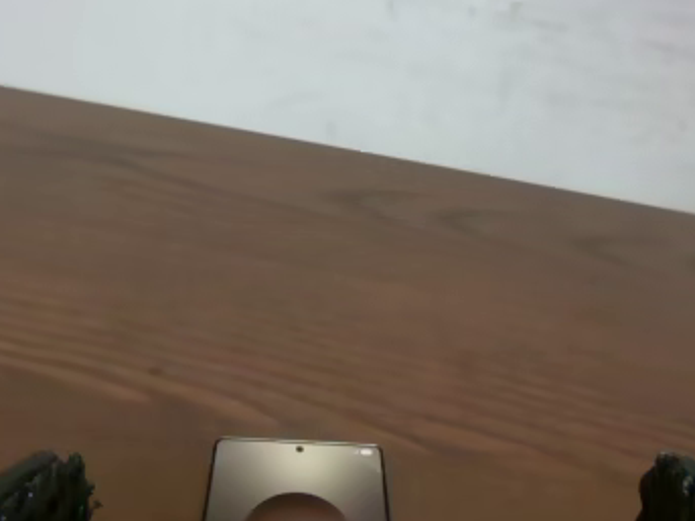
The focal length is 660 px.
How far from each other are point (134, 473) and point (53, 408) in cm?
5.5

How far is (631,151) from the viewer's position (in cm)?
59.4

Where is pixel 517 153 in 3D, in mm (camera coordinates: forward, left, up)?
(604, -157, 99)

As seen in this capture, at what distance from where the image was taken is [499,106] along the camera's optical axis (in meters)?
0.583

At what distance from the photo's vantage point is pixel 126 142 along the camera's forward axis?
55.7cm

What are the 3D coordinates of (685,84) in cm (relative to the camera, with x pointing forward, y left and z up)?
(55.8, -29.3, 15.3)

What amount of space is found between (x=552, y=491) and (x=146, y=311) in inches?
9.31

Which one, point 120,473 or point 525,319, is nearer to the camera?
point 120,473

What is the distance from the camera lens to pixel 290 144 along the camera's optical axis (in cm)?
60.5

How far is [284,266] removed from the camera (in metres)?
0.436

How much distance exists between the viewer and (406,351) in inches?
15.00

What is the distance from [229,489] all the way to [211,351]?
0.091 metres

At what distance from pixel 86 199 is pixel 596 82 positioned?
42.7 centimetres

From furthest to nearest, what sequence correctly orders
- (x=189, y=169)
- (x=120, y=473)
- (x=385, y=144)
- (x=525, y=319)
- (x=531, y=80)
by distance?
(x=385, y=144)
(x=531, y=80)
(x=189, y=169)
(x=525, y=319)
(x=120, y=473)

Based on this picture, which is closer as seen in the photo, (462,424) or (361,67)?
(462,424)

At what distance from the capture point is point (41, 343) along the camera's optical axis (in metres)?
0.344

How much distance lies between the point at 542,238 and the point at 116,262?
32.1cm

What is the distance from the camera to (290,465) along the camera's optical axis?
29.4 centimetres

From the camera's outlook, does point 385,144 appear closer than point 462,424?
No

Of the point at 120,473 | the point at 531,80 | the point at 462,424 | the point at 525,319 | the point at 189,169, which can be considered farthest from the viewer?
the point at 531,80

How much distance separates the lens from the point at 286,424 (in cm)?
32.2

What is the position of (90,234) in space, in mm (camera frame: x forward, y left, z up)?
(435, 168, 17)

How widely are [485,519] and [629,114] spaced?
0.421 m
